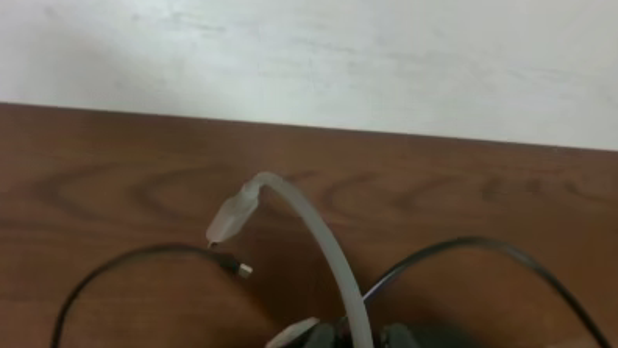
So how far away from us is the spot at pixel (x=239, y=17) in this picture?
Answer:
48.7 centimeters.
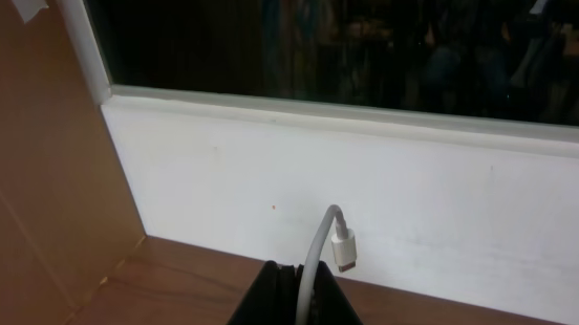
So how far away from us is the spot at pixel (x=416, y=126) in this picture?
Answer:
52.5 centimeters.
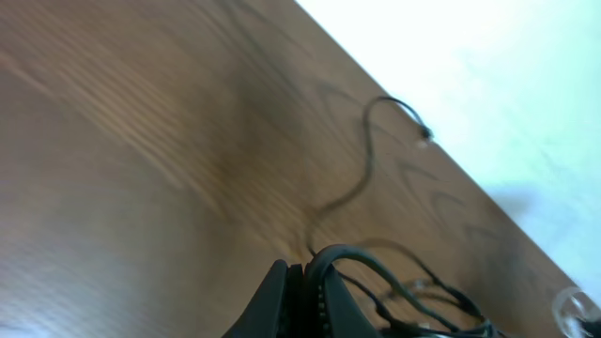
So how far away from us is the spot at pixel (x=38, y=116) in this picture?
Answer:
30.7 centimeters.
